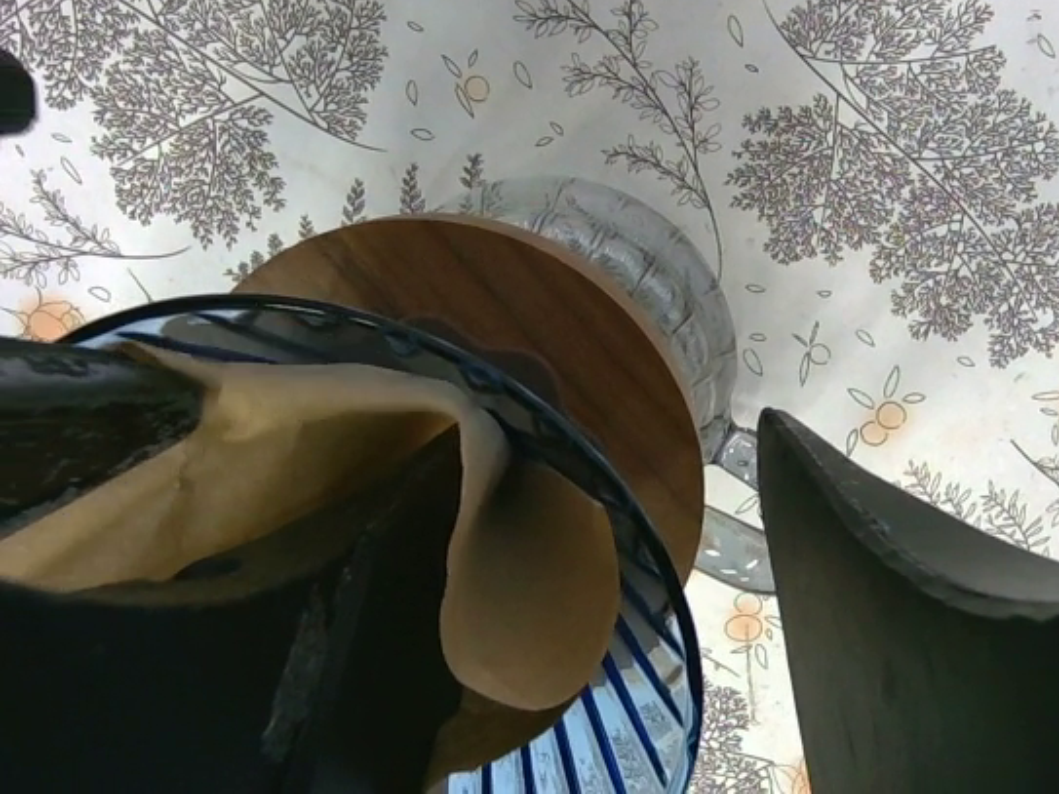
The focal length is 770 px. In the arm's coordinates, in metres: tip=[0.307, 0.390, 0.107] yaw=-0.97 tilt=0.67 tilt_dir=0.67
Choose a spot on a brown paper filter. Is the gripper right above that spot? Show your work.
Brown paper filter: pixel (287, 441)
Going straight down, the gripper lands at: (622, 433)
Offset right in the picture: about -0.036 m
Offset up in the picture: about 0.018 m
Picture right, in the arm's axes = (cos(yaw), sin(yaw)) = (cos(-0.97), sin(-0.97)) = (0.565, -0.825)
Picture up, in the arm's axes = (-sin(yaw), cos(yaw)) = (0.825, 0.565)
Move = offset right * picture right + offset up * picture up = -0.036 * (0.565, -0.825) + 0.018 * (0.825, 0.565) = (-0.005, 0.040) m
Goal = tip + move = (0.307, 0.390) + (-0.005, 0.040) = (0.302, 0.430) m
Length of the move = sqrt((-0.005)^2 + 0.040^2) = 0.040 m
Lined up (within 0.02 m)? 0.040 >= 0.02, so no
